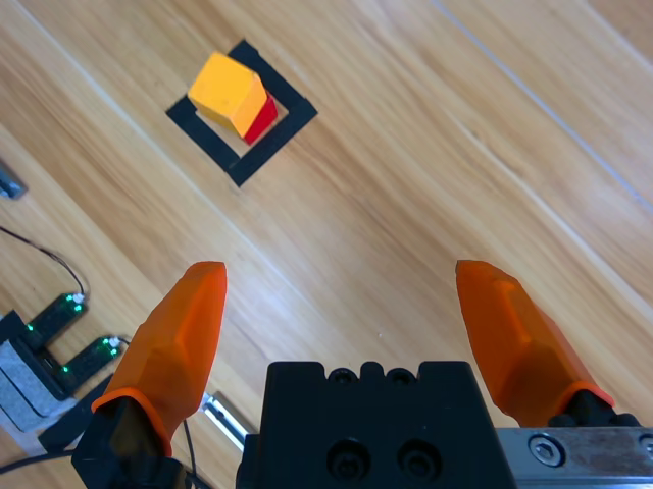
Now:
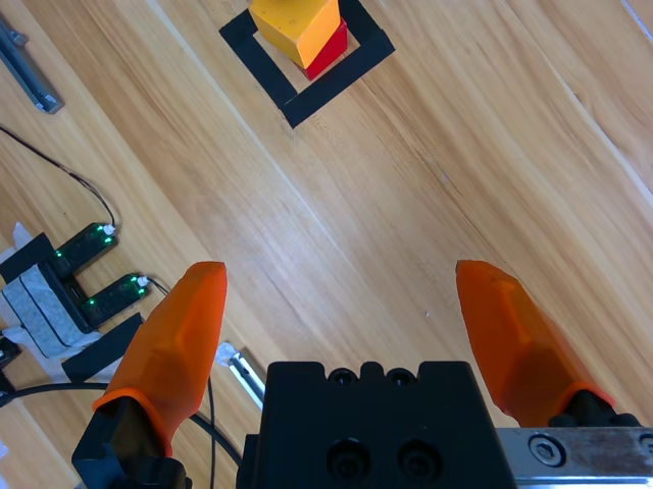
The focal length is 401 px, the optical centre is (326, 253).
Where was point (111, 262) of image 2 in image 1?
[82, 328]
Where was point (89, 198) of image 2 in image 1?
[57, 271]
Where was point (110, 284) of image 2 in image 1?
[83, 350]
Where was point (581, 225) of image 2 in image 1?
[496, 238]
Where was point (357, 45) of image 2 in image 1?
[286, 112]
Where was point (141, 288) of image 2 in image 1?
[113, 349]
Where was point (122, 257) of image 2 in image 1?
[93, 322]
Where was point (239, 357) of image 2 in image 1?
[213, 400]
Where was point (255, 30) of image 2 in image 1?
[195, 109]
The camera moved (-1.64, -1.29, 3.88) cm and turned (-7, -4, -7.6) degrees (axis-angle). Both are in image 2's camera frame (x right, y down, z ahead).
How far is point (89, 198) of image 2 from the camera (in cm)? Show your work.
Same point in image 1: (57, 271)
Lens distortion: small
With the camera's turn undone = (57, 271) rotated by (7, 4, 7.6) degrees = (97, 190)
Parallax in x = 97 - 89 = 8 px, too small to triangulate
Depth ≈ 34.2 cm
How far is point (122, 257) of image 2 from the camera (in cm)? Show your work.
Same point in image 1: (93, 322)
Lens distortion: small
With the camera's turn undone = (93, 322) rotated by (7, 4, 7.6) degrees = (127, 243)
Parallax in y = 243 - 257 = -14 px
Pixels from centre = 243 - 253 = -10 px
Depth = (focal length × move down - pixels from centre × move ahead) / parallax = (401 × (-1.29) - (-10) × 3.88) / (-14) = (-517.29 - (-38.8)) / (-14) = -478.49 / (-14) = 34.2 cm
